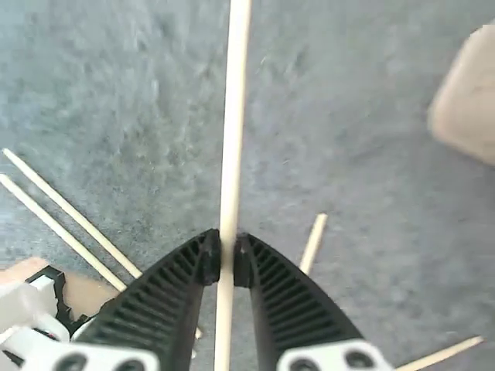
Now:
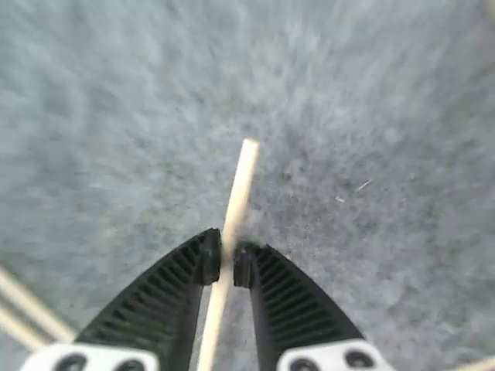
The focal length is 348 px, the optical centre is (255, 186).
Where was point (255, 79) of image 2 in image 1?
[308, 178]
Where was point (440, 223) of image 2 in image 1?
[423, 251]
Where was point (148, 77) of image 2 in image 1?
[252, 180]
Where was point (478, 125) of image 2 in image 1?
[435, 194]
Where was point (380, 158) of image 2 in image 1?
[382, 215]
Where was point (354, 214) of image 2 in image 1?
[371, 248]
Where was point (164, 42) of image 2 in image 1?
[260, 163]
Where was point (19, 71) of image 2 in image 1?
[185, 181]
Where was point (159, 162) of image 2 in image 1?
[257, 224]
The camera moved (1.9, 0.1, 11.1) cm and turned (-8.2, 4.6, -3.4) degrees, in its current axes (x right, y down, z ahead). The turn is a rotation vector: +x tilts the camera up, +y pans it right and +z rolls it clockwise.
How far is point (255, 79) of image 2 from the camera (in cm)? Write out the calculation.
In image 1: (308, 178)
Lens distortion: small
Corrected for the turn = (308, 178) rotated by (8.2, -4.6, 3.4) degrees = (282, 130)
Parallax in y = 130 - 79 = 51 px
Pixels from centre = 130 - 186 = -56 px
Depth = (focal length * move down - pixels from centre * move ahead) / parallax = (348 * 0.1 - (-56) * 11.1) / 51 = (34.8 - (-621.6)) / 51 = 656.4 / 51 = 12.9 cm
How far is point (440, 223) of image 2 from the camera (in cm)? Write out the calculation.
In image 1: (423, 251)
Lens distortion: small
Corrected for the turn = (423, 251) rotated by (8.2, -4.6, 3.4) degrees = (385, 208)
Parallax in x = 385 - 440 = -55 px
Pixels from centre = 385 - 255 = 130 px
Depth = (focal length * move right - pixels from centre * move ahead) / parallax = (348 * 1.9 - 130 * 11.1) / (-55) = (661.2 - 1443) / (-55) = -781.8 / (-55) = 14.2 cm
